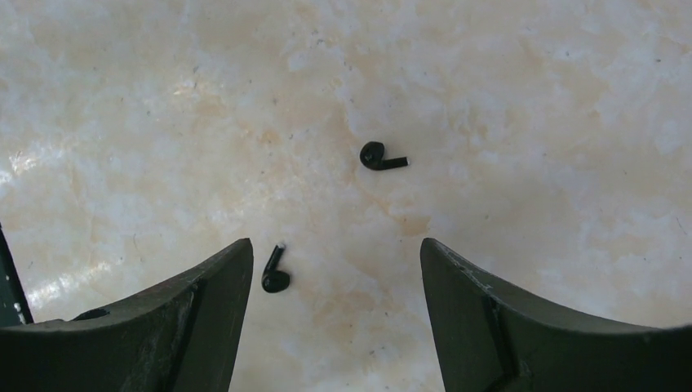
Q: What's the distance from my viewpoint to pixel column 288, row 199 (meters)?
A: approximately 0.24 meters
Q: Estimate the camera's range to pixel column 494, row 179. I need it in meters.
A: approximately 0.23 meters
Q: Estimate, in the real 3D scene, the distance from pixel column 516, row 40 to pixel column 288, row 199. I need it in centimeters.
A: approximately 18 centimeters
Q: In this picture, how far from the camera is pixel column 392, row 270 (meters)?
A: approximately 0.23 meters
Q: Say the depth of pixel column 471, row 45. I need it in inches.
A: approximately 9 inches
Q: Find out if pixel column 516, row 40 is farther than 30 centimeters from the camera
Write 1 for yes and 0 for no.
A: 0
